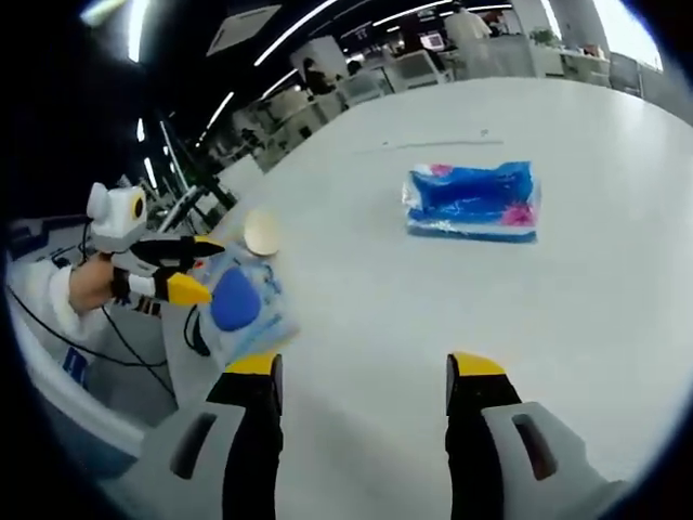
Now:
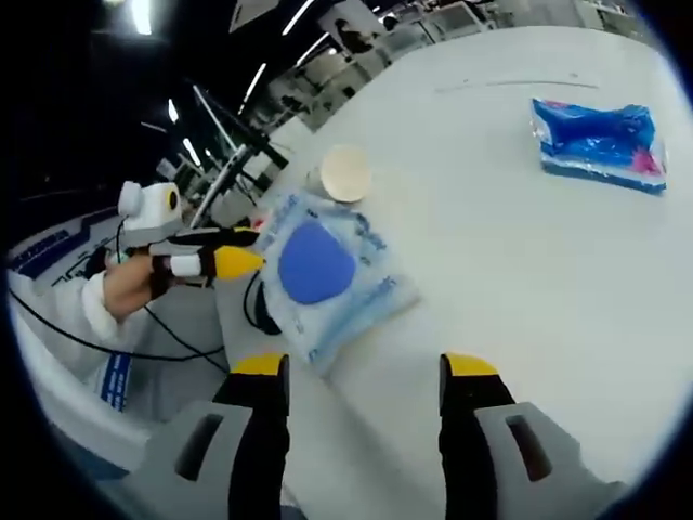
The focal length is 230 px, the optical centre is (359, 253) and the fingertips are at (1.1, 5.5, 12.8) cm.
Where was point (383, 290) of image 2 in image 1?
[275, 324]
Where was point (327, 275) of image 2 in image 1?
[241, 310]
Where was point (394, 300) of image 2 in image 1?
[281, 331]
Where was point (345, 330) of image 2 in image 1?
[246, 349]
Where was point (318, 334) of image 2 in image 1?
[231, 354]
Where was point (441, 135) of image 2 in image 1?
[341, 201]
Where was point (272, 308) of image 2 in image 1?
[203, 332]
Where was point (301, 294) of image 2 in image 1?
[223, 322]
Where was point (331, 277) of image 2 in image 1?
[244, 312]
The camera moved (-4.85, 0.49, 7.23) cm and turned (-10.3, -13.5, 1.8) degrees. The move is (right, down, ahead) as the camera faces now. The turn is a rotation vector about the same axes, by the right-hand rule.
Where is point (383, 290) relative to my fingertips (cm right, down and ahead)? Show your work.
Same point in image 1: (275, 324)
Lens distortion: too large to triangulate
Estimated depth ≈ 15.9 cm
Right of the camera = (x - centre x) · depth / focal length = (383 - 359) · 15.9 / 230 = 1.7 cm
Down from the camera = (y - centre y) · depth / focal length = (290 - 253) · 15.9 / 230 = 2.6 cm
From the fingertips = (right, down, depth) - fingertips = (1.7, 2.6, 15.9) - (1.1, 5.5, 12.8) = (0.6, -2.9, 3.1) cm
Between the fingers? no
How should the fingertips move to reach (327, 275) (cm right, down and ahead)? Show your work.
Same point in image 1: (241, 310)
Lens distortion: too large to triangulate
Estimated depth ≈ 20.3 cm
Right of the camera = (x - centre x) · depth / focal length = (327 - 359) · 20.3 / 230 = -2.8 cm
Down from the camera = (y - centre y) · depth / focal length = (275 - 253) · 20.3 / 230 = 1.9 cm
From the fingertips = (right, down, depth) - fingertips = (-2.8, 1.9, 20.3) - (1.1, 5.5, 12.8) = (-3.9, -3.6, 7.5) cm
Between the fingers? no
